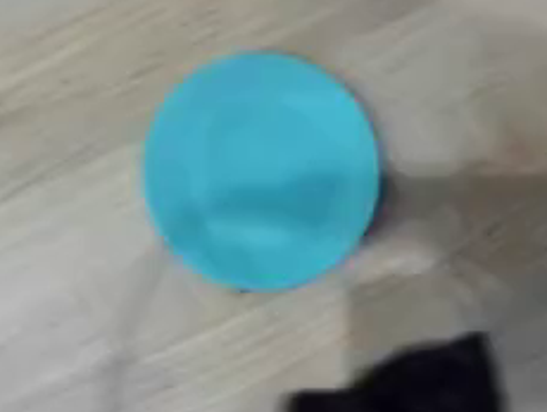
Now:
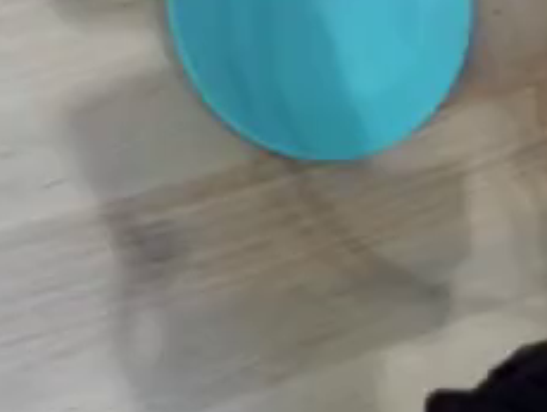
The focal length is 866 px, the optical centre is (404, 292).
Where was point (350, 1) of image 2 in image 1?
[280, 166]
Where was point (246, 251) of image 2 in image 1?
[234, 372]
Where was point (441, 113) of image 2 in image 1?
[369, 238]
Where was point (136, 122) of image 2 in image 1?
[138, 286]
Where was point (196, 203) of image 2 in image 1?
[190, 339]
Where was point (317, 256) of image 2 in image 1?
[293, 368]
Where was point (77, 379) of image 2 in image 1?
out of view
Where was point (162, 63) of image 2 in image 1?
[151, 240]
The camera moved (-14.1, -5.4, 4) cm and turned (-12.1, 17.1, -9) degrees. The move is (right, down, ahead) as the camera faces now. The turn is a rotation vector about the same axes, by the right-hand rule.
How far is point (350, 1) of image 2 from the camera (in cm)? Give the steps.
Same point in image 1: (280, 166)
Lens distortion: small
Corrected for the turn = (280, 166) rotated by (12.1, -17.1, 9) degrees = (20, -96)
Disparity in x = 20 - 350 = -330 px
Pixels from centre = 20 - 404 = -384 px
Depth = (focal length × move right - pixels from centre × move ahead) / disparity = (866 × (-14.1) - (-384) × 4) / (-330) = (-12210.6 - (-1536)) / (-330) = -10674.6 / (-330) = 32.3 cm
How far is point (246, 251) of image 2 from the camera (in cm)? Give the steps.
Same point in image 1: (234, 372)
Lens distortion: small
Corrected for the turn = (234, 372) rotated by (12.1, -17.1, 9) degrees = (-59, 133)
Disparity in x = -59 - 246 = -305 px
Pixels from centre = -59 - 404 = -463 px
Depth = (focal length × move right - pixels from centre × move ahead) / disparity = (866 × (-14.1) - (-463) × 4) / (-305) = (-12210.6 - (-1852)) / (-305) = -10358.6 / (-305) = 34.0 cm
